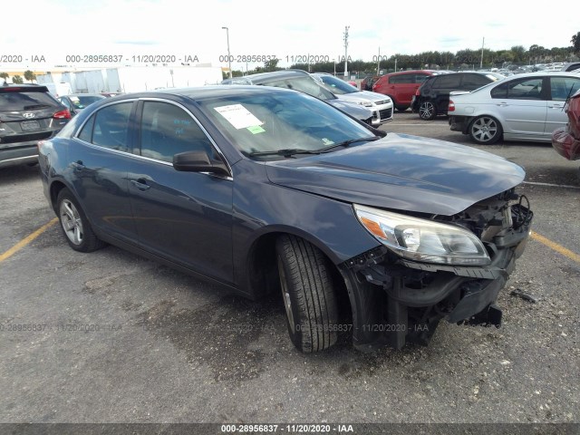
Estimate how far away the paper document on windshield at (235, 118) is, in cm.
310.4
